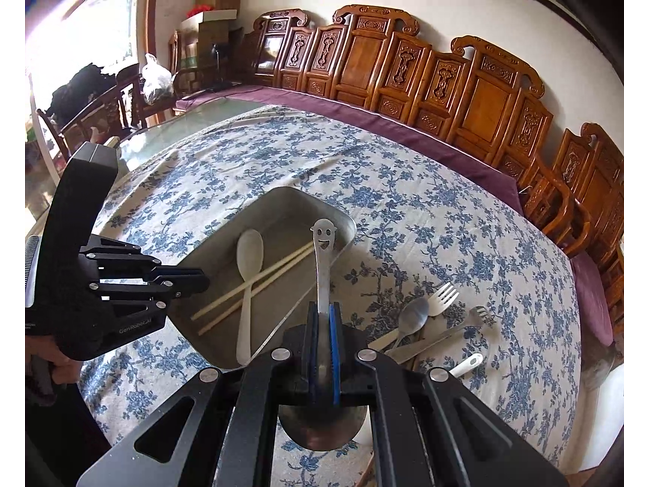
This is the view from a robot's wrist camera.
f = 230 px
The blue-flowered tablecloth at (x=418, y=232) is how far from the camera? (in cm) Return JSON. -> {"estimate_cm": 33.7}
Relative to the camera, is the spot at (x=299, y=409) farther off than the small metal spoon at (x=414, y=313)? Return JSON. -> {"estimate": false}
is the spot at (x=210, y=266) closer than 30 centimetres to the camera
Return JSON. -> {"estimate": true}
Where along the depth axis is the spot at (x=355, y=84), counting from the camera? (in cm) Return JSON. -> {"estimate_cm": 103.0}
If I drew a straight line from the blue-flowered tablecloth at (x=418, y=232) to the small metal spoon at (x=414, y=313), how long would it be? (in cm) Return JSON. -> {"estimate_cm": 14.7}
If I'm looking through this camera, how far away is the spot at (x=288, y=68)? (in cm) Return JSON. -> {"estimate_cm": 115.6}
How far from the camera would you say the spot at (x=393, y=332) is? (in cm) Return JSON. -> {"estimate_cm": 22.9}
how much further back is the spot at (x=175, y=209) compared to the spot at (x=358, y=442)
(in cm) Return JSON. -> {"estimate_cm": 15.7}
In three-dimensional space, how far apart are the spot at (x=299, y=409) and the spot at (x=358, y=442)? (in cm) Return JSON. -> {"estimate_cm": 13.9}
